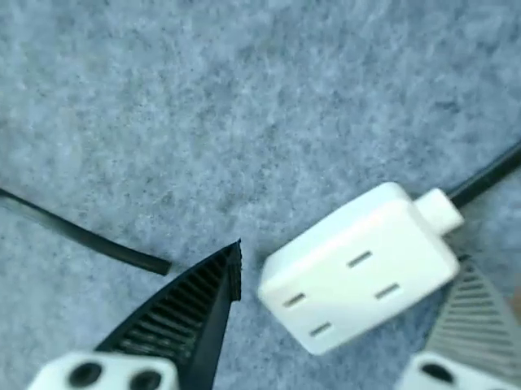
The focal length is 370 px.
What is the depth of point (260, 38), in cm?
9.4
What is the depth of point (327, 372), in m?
0.133
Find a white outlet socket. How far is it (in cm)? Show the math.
Position in the image: (358, 268)
Edge pixels: (330, 214), (397, 314)
Span in pixels = √((397 − 330)² + (314 − 214)²) = 120 px
Physical span ≈ 3.2 cm
Distance = focal length × physical span / span in pixels = 370 × 3.2 / 120 = 9.9 cm
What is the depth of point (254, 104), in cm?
10.1
